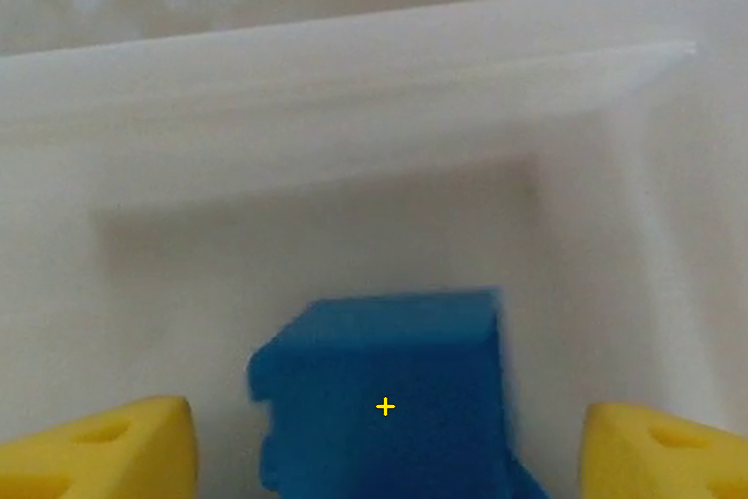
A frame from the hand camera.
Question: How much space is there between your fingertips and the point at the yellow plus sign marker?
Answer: 20mm

